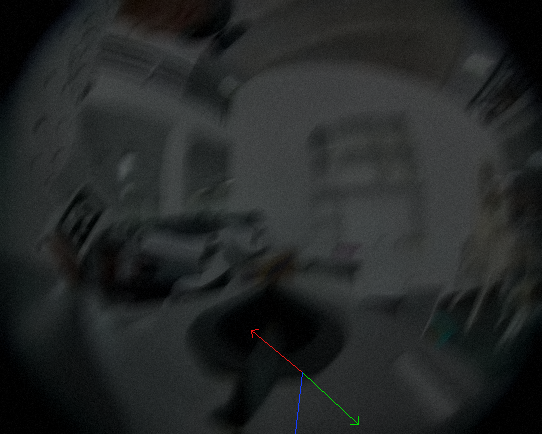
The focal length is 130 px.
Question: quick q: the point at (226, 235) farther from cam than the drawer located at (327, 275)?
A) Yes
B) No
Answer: A

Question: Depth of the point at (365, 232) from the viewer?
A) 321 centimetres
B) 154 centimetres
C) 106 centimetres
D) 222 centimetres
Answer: C

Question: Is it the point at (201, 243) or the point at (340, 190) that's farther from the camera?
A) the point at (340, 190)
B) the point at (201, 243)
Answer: A

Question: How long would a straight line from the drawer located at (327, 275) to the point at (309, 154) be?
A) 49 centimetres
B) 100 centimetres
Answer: B

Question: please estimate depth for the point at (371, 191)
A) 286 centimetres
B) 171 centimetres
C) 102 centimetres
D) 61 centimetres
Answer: C

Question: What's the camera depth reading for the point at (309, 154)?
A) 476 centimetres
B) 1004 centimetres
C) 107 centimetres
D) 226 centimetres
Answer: C

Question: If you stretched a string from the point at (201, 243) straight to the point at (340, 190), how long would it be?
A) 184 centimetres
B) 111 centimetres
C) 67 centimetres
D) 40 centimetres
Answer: B

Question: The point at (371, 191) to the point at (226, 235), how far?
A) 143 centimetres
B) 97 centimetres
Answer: A

